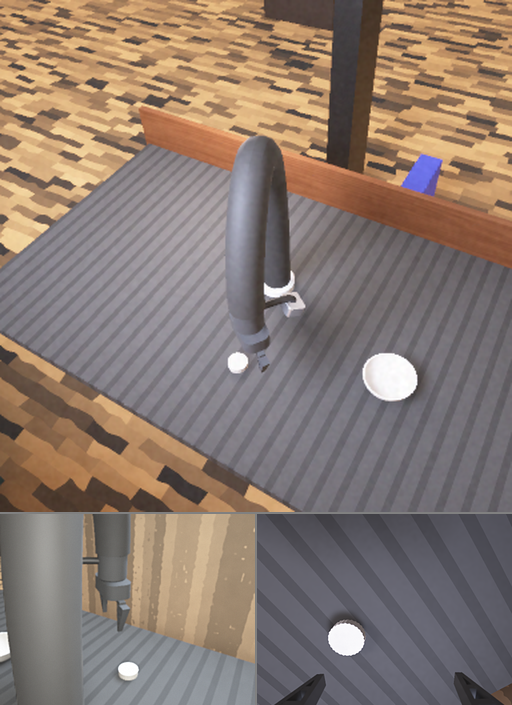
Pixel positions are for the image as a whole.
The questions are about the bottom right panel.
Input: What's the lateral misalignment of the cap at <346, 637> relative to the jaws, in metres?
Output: Maybe 0.057 metres left.
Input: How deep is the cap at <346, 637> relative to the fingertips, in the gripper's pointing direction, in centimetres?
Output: The cap at <346, 637>: 9.9 centimetres.
